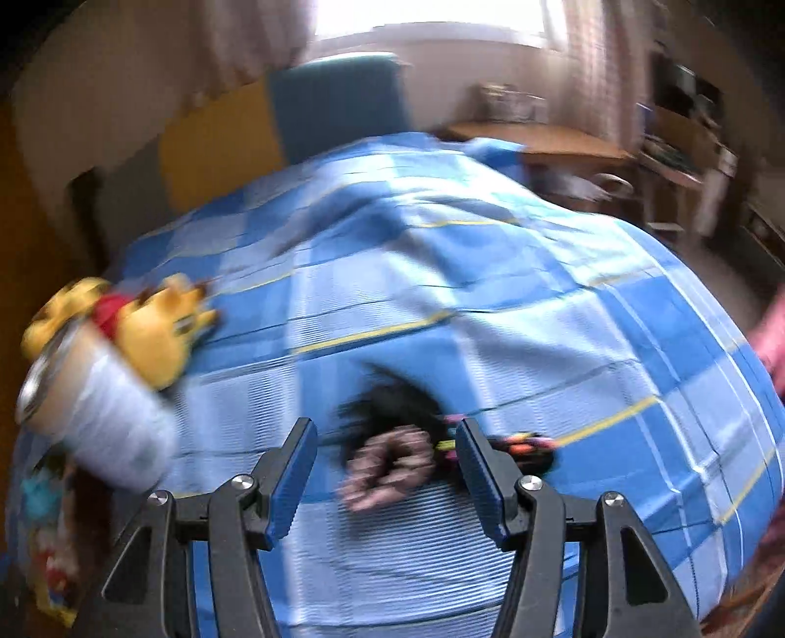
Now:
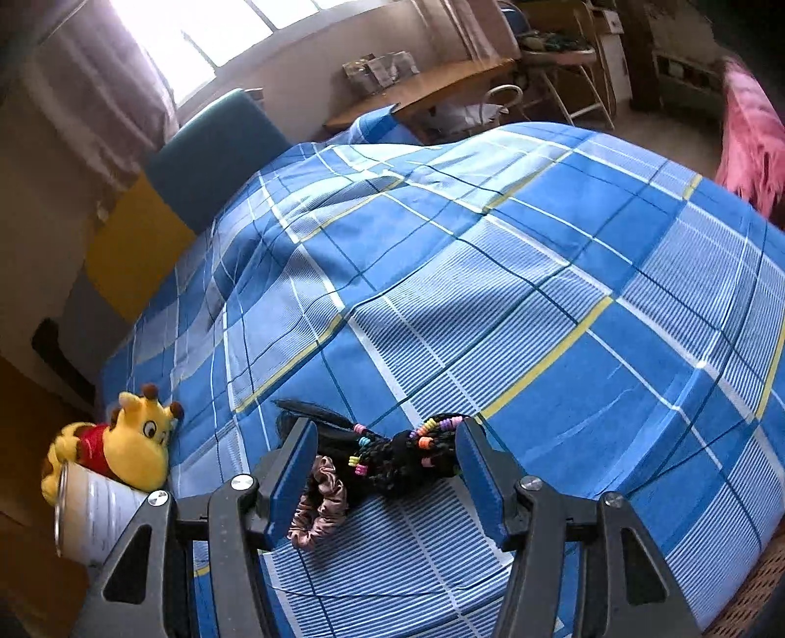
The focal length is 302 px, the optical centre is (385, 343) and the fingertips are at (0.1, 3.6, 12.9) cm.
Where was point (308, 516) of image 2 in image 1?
[369, 482]
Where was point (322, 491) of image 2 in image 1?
[406, 463]
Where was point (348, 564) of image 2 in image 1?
[394, 539]
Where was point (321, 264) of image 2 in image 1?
[433, 256]
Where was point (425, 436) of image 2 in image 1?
[520, 444]
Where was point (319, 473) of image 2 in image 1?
[404, 447]
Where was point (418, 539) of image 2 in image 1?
[474, 530]
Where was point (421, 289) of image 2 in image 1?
[524, 324]
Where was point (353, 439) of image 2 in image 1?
[444, 426]
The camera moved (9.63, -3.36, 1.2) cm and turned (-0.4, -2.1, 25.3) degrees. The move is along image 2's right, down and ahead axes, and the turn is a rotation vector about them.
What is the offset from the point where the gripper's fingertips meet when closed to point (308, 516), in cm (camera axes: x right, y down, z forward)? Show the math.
Match in image 1: (369, 482)
Lens distortion: too large to triangulate
Estimated depth: about 19.1 cm
Right of the camera: about -5.7 cm
Down from the camera: about 12.8 cm
From the fingertips = (right, down, depth) - fingertips = (-5.7, 12.8, 19.1) - (0.1, 3.6, 12.9) = (-5.8, 9.2, 6.2) cm
Is that point where the fingertips would close? no
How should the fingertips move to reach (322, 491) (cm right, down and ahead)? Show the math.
Match in image 1: (406, 463)
Lens distortion: too large to triangulate
Estimated depth: about 17.7 cm
Right of the camera: about -4.1 cm
Down from the camera: about 9.6 cm
From the fingertips = (right, down, depth) - fingertips = (-4.1, 9.6, 17.7) - (0.1, 3.6, 12.9) = (-4.2, 6.0, 4.8) cm
Is that point where the fingertips would close? no
